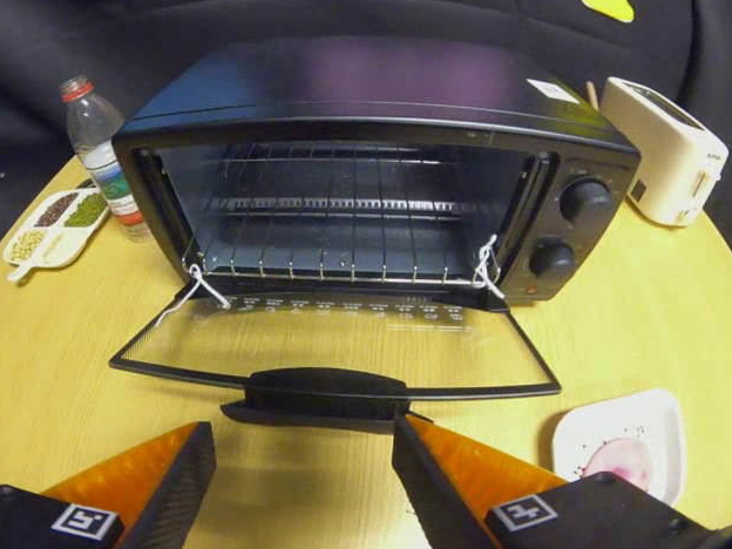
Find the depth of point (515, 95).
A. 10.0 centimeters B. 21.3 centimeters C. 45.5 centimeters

B

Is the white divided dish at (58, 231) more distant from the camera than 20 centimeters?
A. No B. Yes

B

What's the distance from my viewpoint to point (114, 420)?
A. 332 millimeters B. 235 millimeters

B

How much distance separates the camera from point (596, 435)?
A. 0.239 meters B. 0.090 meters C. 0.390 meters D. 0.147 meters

A

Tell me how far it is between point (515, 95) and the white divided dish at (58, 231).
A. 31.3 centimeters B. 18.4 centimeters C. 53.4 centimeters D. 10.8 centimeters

C

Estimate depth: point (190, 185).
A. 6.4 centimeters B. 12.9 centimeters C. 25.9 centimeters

C

